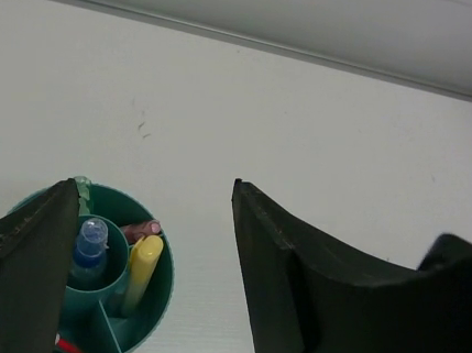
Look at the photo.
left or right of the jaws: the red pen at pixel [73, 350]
left
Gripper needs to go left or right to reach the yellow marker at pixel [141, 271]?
left
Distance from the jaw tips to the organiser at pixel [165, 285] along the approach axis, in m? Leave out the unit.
0.056
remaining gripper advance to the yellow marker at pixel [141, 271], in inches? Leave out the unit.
1.9
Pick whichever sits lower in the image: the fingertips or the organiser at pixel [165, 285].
the organiser at pixel [165, 285]
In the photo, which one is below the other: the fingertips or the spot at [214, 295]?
the spot at [214, 295]
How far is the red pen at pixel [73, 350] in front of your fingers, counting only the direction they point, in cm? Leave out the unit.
0.9
